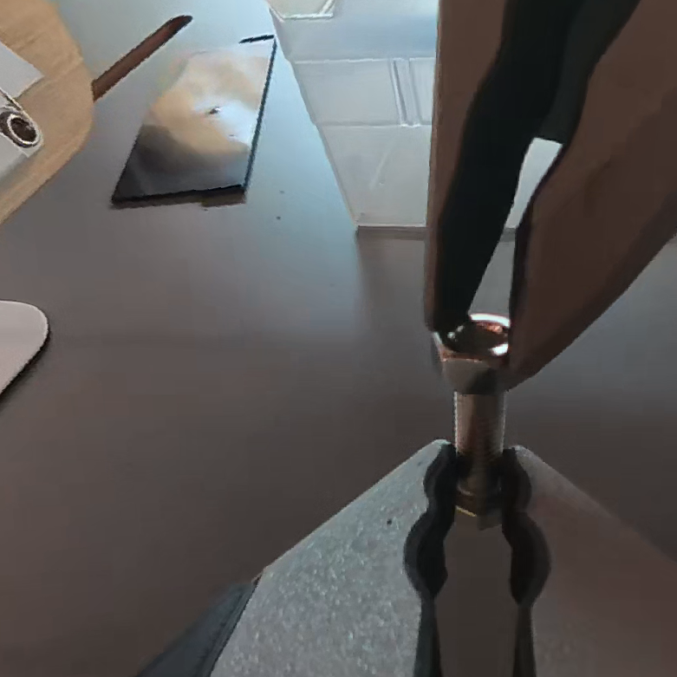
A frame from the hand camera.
Quick one: the surface at (611, 249) or the surface at (223, 164), which is farther out from the camera?
The surface at (223, 164)
30 inches: is the surface at (378, 257) farther than that from the camera?
No
What's the straight distance from the surface at (240, 539) over to the surface at (611, 249)? Measure in inches. Roughly is fine. Spell it out.
Seven inches
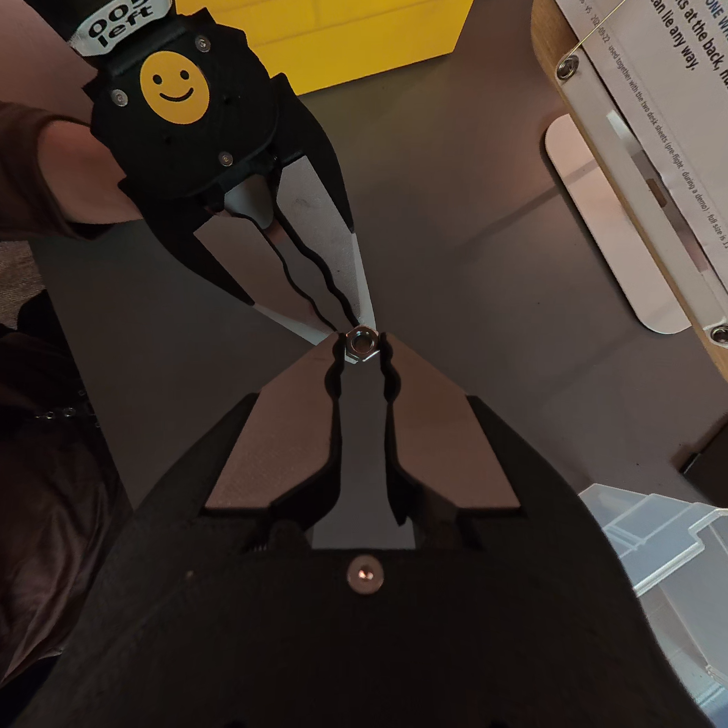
Quick one: the surface at (42, 35) or the surface at (304, 386), which is farther out from the camera?
The surface at (42, 35)
4.9 inches: is the surface at (11, 644) farther than that from the camera?
Yes
What's the straight distance from the surface at (304, 386) over to the surface at (498, 613)? Measure in inches. Roughly is fine. Spell it out.
Three inches
